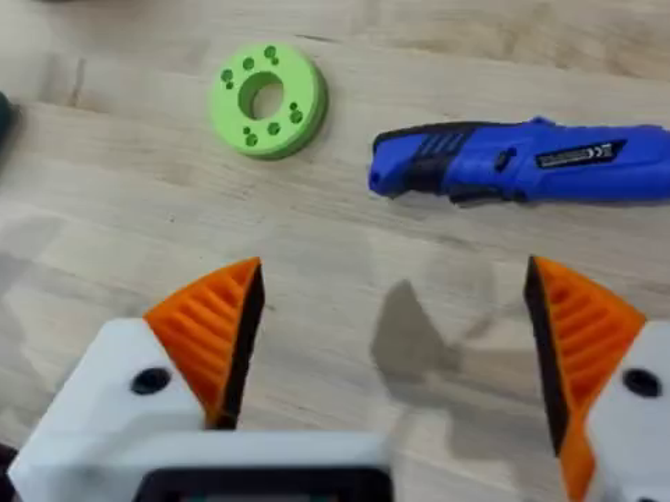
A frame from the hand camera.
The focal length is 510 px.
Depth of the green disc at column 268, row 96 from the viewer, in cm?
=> The green disc at column 268, row 96 is at a depth of 40.4 cm.
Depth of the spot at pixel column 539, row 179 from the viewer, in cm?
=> The spot at pixel column 539, row 179 is at a depth of 29.6 cm.
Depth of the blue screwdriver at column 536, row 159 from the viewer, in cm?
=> The blue screwdriver at column 536, row 159 is at a depth of 29.4 cm.
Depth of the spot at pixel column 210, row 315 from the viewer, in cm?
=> The spot at pixel column 210, row 315 is at a depth of 17.6 cm.
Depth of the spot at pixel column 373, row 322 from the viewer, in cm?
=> The spot at pixel column 373, row 322 is at a depth of 36.1 cm.
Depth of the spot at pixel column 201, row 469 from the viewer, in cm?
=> The spot at pixel column 201, row 469 is at a depth of 11.7 cm.
